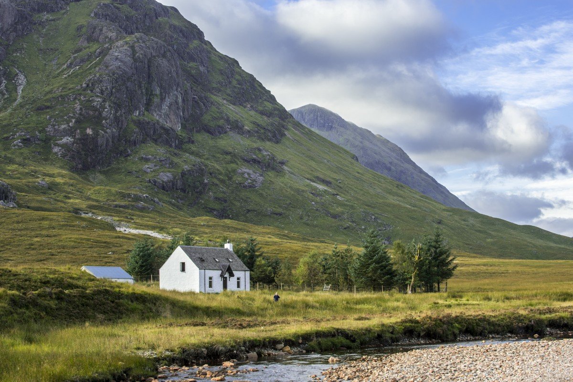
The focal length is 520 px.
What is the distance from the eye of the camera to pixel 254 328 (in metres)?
42.7

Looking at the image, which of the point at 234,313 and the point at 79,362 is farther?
the point at 234,313

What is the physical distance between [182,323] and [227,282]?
36568mm

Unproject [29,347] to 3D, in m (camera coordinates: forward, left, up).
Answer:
(28.56, 14.13, -8.65)

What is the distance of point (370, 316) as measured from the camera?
51438 mm

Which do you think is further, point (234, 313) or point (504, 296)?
point (504, 296)

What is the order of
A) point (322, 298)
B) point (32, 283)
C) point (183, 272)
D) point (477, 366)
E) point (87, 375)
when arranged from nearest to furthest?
1. point (87, 375)
2. point (477, 366)
3. point (32, 283)
4. point (322, 298)
5. point (183, 272)

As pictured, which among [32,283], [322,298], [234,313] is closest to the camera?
[32,283]

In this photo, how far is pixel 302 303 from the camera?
57.1 m

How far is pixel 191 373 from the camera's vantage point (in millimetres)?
29969

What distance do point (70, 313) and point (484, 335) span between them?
35.8 meters

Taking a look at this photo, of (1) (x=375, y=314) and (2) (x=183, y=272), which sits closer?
(1) (x=375, y=314)

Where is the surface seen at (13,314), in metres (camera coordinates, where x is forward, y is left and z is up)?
(35.47, 18.68, -8.49)

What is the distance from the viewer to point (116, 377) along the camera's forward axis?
2733 centimetres

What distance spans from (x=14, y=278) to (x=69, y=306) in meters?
5.22

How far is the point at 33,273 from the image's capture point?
43.6 meters

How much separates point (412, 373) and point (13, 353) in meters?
21.5

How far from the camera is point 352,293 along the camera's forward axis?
70938 millimetres

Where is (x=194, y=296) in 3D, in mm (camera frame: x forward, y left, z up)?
(55469, 9876, -11331)

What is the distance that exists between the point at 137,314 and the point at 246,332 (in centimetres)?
1029

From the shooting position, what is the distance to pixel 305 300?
192 ft

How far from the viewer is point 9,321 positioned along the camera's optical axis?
34.5m

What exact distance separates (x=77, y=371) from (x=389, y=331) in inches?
1063
